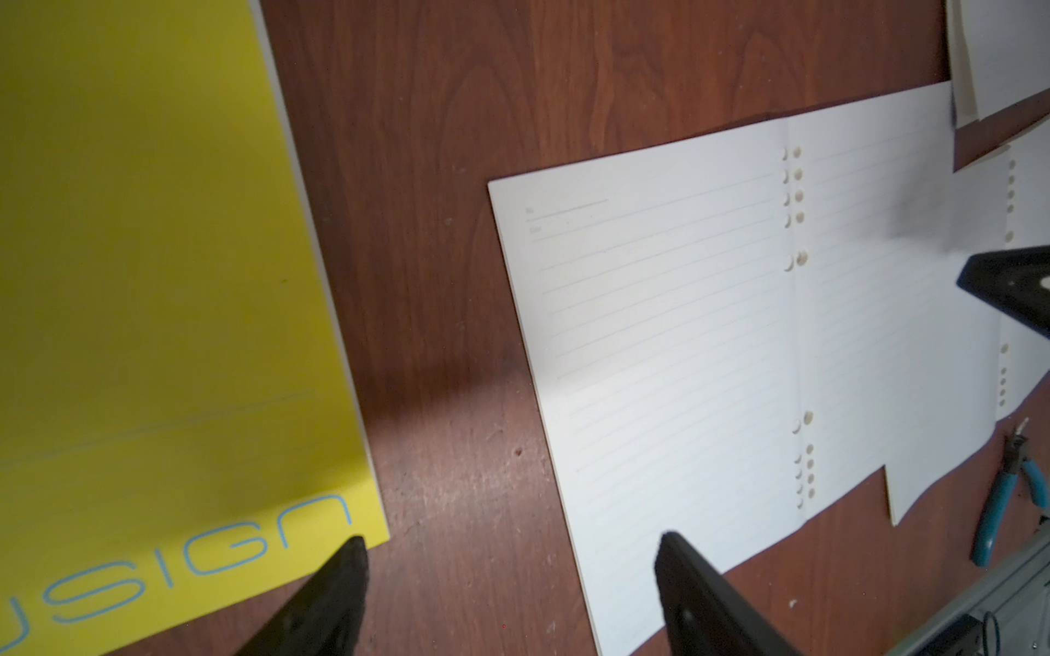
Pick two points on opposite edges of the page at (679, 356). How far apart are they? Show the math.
Physical span ~ 20.8 cm
Opposite edges: (635, 152), (725, 569)
Span in the image = sqrt((725 - 635)**2 + (569 - 152)**2) = 427 px
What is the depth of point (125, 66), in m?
0.090
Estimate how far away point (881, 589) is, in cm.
27.7
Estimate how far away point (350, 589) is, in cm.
8.1
